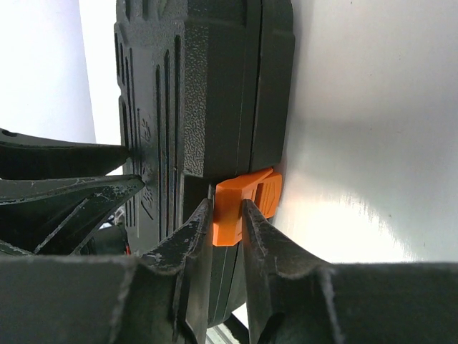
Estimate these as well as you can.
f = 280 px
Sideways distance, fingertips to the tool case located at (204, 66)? left: 1.0 cm
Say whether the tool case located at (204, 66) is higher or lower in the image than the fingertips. higher
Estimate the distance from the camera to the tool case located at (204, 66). roughly 12.4 cm
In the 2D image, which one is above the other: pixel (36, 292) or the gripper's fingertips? the gripper's fingertips
